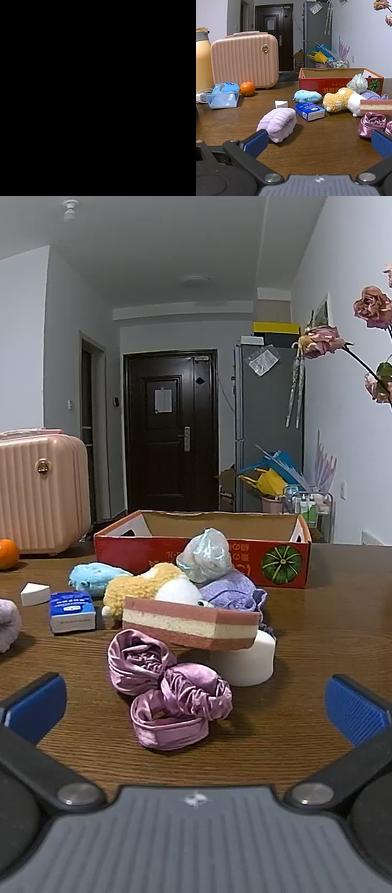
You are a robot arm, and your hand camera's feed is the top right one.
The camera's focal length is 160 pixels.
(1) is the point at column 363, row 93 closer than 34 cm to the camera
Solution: No.
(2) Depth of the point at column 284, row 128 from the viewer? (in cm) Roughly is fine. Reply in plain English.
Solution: The point at column 284, row 128 appears at a camera distance of 35 cm.
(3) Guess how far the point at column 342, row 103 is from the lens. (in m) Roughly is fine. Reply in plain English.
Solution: In this image, the depth of the point at column 342, row 103 is roughly 0.44 m.
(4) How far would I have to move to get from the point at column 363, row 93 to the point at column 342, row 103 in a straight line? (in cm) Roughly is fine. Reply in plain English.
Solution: As the crow flies, the point at column 363, row 93 to the point at column 342, row 103 is 9 cm.
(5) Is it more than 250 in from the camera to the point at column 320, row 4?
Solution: No.
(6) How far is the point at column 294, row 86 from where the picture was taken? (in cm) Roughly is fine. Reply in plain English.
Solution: The point at column 294, row 86 sits 75 cm from the camera.
